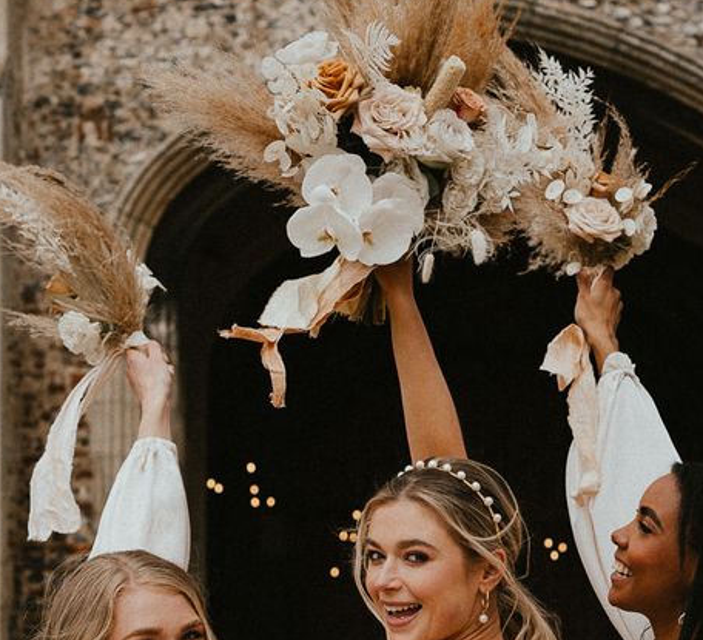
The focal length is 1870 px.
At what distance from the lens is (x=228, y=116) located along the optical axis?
3.33 m

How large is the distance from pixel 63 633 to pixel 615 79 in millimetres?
5882

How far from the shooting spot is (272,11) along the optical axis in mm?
8159

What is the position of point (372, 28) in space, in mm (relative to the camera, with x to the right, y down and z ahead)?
(35, -491, 3150)

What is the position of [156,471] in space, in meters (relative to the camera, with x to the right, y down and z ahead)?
(-0.34, 0.26, 3.27)

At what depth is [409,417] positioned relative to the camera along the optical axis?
3161 mm

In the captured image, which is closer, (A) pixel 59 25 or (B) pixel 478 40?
(B) pixel 478 40

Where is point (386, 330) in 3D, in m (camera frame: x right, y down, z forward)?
(0.23, 0.07, 12.20)

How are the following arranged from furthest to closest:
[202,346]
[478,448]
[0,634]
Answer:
1. [478,448]
2. [202,346]
3. [0,634]

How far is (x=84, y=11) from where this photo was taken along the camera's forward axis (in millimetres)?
8241

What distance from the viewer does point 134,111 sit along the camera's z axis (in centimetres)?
822

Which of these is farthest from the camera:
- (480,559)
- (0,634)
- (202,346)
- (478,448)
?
(478,448)

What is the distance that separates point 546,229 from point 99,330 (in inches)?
32.6

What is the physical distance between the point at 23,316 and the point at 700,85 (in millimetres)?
5005

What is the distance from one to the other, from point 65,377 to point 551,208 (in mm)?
5131

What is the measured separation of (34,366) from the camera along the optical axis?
8133 millimetres

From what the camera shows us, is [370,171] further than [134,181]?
No

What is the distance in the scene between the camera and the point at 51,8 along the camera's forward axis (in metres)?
8.25

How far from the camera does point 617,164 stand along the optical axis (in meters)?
3.34

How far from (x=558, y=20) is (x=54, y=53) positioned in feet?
7.25

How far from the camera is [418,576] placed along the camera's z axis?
278cm

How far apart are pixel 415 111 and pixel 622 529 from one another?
30.2 inches

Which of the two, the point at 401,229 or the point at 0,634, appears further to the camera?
the point at 0,634
